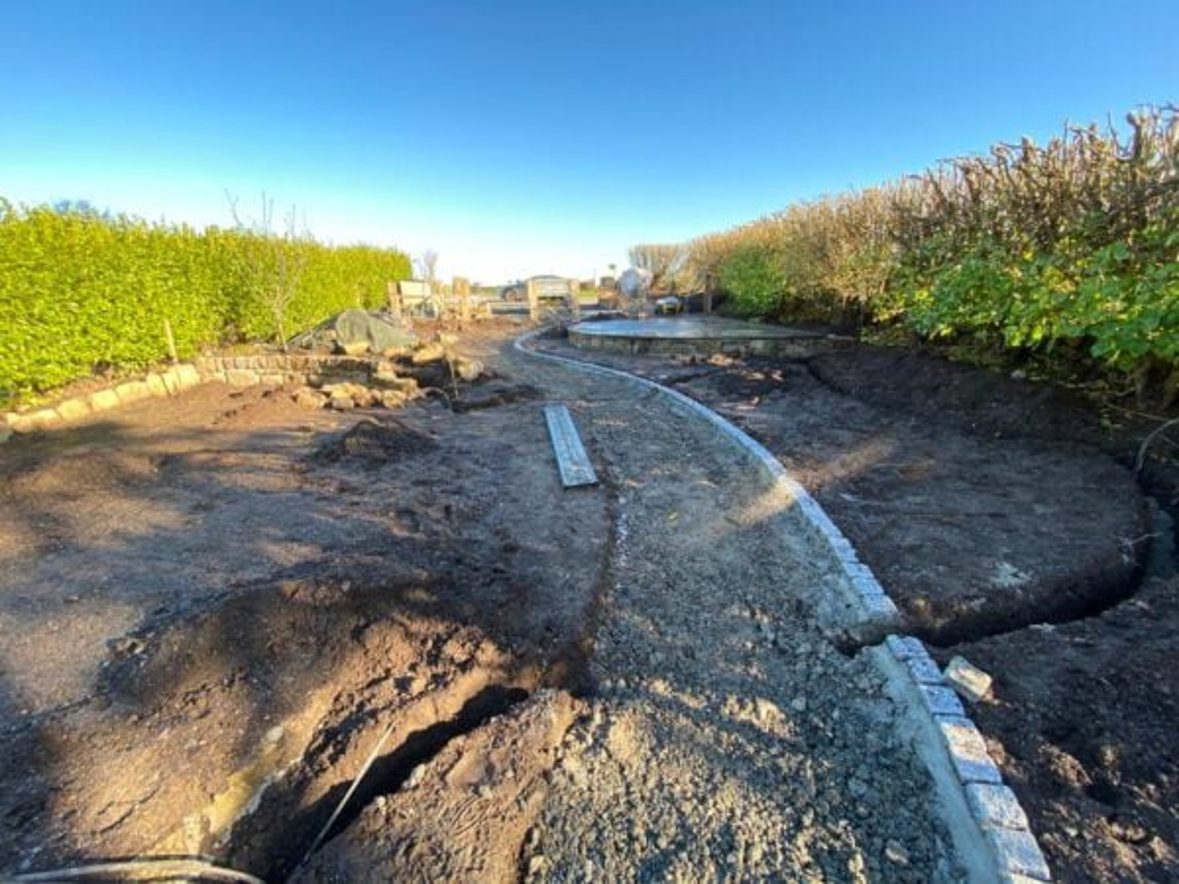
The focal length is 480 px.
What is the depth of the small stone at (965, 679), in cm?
195.5
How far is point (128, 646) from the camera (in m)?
2.224
